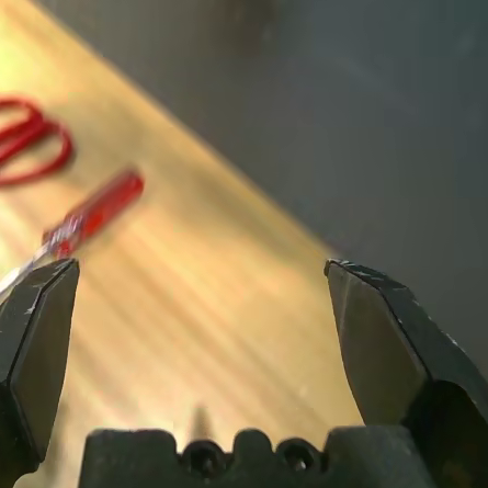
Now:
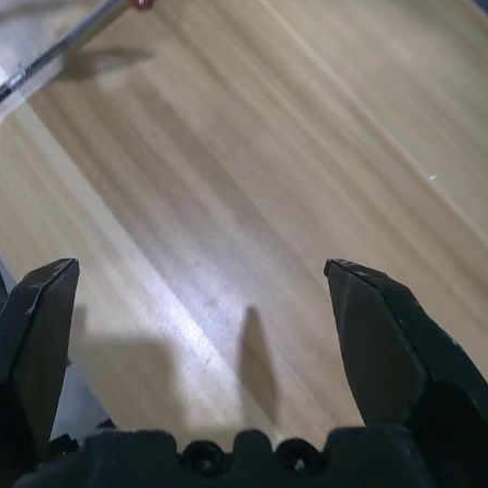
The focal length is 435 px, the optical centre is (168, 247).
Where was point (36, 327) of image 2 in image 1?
on the gripper
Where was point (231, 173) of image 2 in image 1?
[136, 403]
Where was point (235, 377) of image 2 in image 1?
out of view
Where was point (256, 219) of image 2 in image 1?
hidden
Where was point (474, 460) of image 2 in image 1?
on the gripper
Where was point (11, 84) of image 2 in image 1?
out of view
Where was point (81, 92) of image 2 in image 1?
hidden
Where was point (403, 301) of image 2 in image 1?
on the gripper
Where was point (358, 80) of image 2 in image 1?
[236, 310]
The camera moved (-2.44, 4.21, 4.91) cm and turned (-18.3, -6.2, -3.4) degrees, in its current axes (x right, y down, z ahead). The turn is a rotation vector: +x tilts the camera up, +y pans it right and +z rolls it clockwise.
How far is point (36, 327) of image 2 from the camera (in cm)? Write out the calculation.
In image 1: it moves with the camera, so can't triangulate
Estimated depth ≈ 9.1 cm
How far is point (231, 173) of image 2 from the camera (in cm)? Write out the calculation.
In image 1: (136, 403)
Lens distortion: small
With the camera's turn undone = (136, 403) rotated by (18.3, 6.2, 3.4) degrees = (179, 257)
Disparity in y = 257 − 173 = 84 px
Pixels from centre = 257 − 247 = 10 px
Depth = (focal length × move down − pixels from centre × move ahead) ÷ disparity = (435 × 4.21 − 10 × 4.91) ÷ 84 = (1831.35 − 49.1) ÷ 84 = 1782.25 ÷ 84 = 21.2 cm
